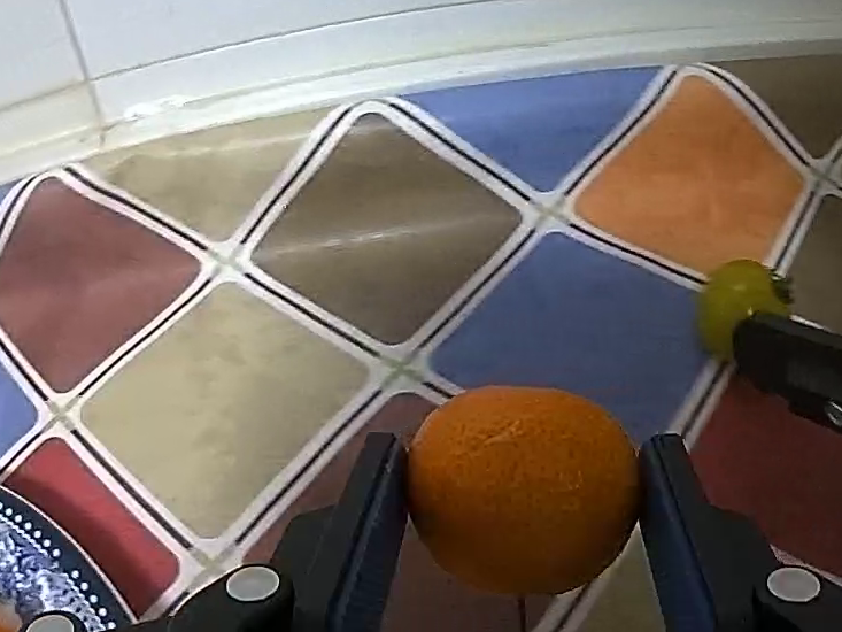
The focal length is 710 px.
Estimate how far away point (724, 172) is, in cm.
23.7
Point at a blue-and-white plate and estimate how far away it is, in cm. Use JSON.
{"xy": [15, 568], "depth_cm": 13.0}
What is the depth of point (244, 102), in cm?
20.4
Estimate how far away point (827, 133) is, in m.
0.243
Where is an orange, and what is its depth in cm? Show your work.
Pixel: (519, 479)
Edge pixels: (408, 490), (639, 490)
Size in pixels = 639 - 408 = 231 px
True size ~ 3.6 cm
Depth = focal length * true size / size in pixels = 710 * 3.6 / 231 = 11.1 cm
